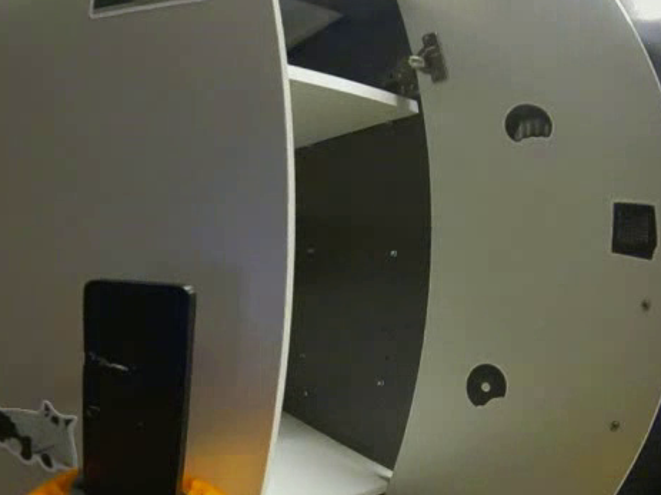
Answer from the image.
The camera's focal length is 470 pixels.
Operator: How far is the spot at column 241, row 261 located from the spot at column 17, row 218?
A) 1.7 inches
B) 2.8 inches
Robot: B)
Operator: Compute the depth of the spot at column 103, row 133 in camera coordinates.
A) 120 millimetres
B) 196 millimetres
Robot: A)
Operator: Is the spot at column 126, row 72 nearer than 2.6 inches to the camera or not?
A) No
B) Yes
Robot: A)
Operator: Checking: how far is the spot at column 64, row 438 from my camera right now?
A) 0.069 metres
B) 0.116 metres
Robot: B)
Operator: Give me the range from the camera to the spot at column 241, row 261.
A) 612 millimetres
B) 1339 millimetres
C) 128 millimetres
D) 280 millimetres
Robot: C)
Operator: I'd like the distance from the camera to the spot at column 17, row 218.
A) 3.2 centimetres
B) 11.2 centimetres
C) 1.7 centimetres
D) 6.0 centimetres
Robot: B)
